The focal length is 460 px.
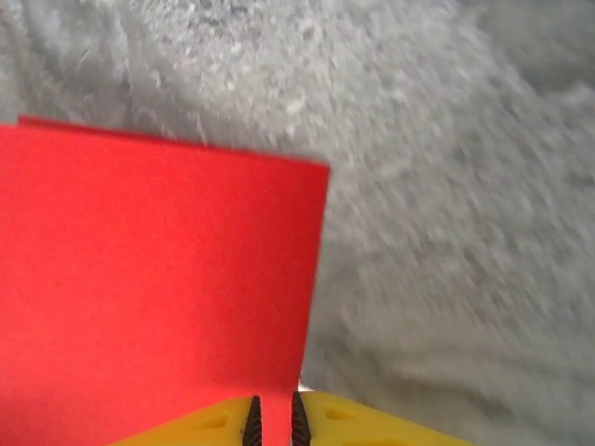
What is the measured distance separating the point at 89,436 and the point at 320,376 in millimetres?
61

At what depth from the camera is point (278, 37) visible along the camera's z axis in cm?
9.0

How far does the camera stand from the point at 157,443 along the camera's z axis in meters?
0.069

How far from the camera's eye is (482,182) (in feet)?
0.261

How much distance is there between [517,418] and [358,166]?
0.179 ft

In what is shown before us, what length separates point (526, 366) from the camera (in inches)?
3.20

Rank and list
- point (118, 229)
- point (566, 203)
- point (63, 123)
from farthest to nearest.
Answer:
1. point (63, 123)
2. point (118, 229)
3. point (566, 203)

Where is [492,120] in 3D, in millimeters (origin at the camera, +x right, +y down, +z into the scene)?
(32, -17, 77)

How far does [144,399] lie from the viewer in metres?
0.104

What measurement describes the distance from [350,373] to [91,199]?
0.220ft

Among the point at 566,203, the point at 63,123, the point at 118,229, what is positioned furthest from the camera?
the point at 63,123

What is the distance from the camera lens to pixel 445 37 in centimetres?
7.8

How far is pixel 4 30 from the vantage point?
0.122 meters

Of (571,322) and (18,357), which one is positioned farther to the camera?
(18,357)

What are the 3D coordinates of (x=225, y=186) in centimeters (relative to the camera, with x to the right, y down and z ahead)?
(-1.5, -0.7, 9.2)

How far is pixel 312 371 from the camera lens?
0.325 feet

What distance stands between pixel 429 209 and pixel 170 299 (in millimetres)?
57

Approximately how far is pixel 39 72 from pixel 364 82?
0.089 meters

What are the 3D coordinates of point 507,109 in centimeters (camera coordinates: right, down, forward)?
(3.4, -1.8, 7.6)

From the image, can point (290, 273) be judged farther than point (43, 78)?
No

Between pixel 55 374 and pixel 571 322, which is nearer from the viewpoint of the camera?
pixel 571 322

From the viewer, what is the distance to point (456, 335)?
0.085 meters
